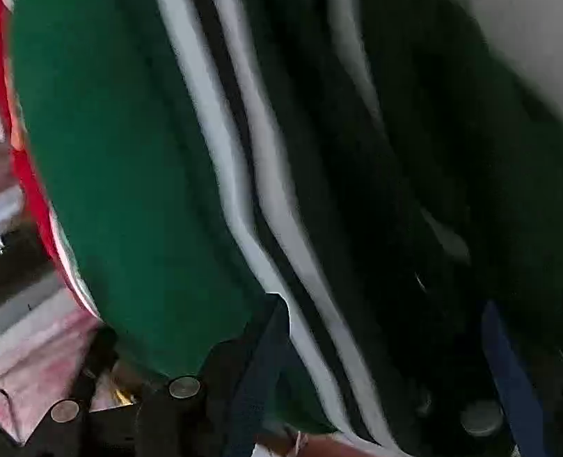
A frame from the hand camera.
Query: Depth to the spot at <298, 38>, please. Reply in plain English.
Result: Relative to the camera, the spot at <298, 38> sits at a depth of 9.4 cm.
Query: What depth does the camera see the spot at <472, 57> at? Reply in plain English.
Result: The spot at <472, 57> is at a depth of 10.1 cm.
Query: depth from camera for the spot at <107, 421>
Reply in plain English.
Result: The distance between the lens and the spot at <107, 421> is 7.8 cm.
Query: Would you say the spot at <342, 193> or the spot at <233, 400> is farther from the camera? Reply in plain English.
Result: Given the spot at <342, 193> and the spot at <233, 400>, the farther one from the lens is the spot at <342, 193>.
